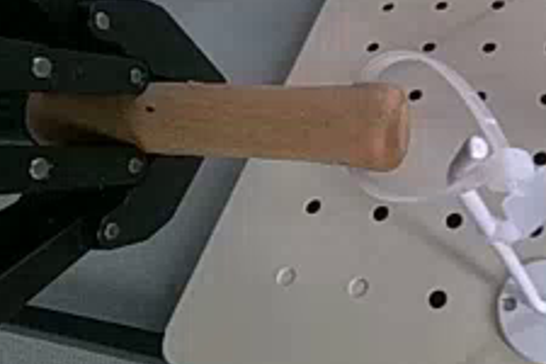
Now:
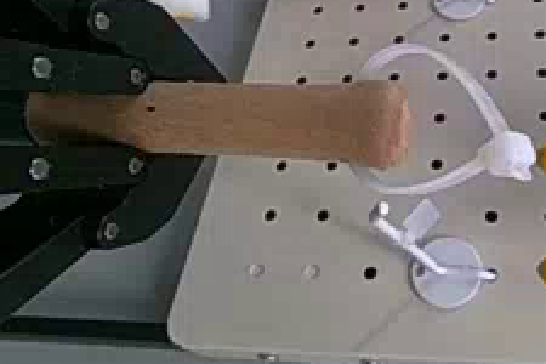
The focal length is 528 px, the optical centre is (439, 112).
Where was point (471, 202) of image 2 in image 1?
out of view
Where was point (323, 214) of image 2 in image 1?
[382, 212]
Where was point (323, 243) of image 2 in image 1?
[378, 251]
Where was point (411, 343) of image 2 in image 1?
out of view
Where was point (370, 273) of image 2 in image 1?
[437, 298]
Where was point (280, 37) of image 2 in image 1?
out of view
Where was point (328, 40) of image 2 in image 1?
[410, 4]
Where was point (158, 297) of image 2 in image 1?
[172, 298]
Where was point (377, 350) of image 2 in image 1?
out of view
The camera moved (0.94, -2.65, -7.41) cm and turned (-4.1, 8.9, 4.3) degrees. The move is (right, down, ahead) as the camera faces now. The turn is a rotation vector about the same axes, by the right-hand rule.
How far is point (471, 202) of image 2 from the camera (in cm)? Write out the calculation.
Match in image 1: out of view, so can't triangulate
Estimated depth ≈ 26.5 cm
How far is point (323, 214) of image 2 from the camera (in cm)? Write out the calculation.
Match in image 1: (382, 212)
Lens distortion: small
Without the rotation = (382, 212) rotated by (4.1, -8.9, -4.3) degrees = (305, 183)
Shift in y = 183 − 214 = -31 px
Pixels from centre = 183 − 112 = 71 px
Depth = (focal length × move down − pixels from centre × move ahead) ÷ shift = (528 × (-2.65) − 71 × (-7.41)) ÷ (-31) = (-1399.2 − (-526.11)) ÷ (-31) = -873.09 ÷ (-31) = 28.2 cm
